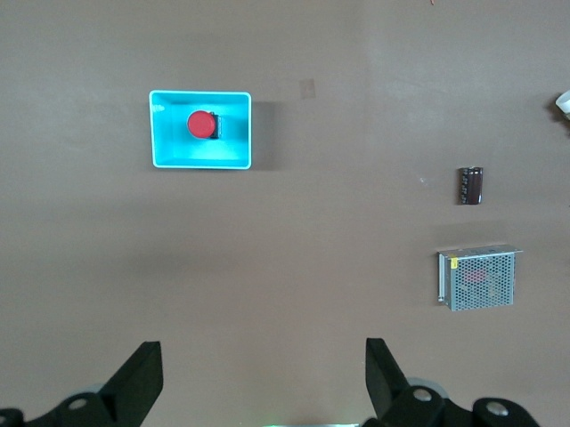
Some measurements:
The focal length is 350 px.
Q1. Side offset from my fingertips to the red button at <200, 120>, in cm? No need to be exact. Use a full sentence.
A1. For the fingers to line up with the red button at <200, 120>, the hand should shift 11 cm left.

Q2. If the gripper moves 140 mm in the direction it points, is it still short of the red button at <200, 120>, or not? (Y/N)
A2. Y

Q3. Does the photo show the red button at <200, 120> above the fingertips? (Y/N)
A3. Y.

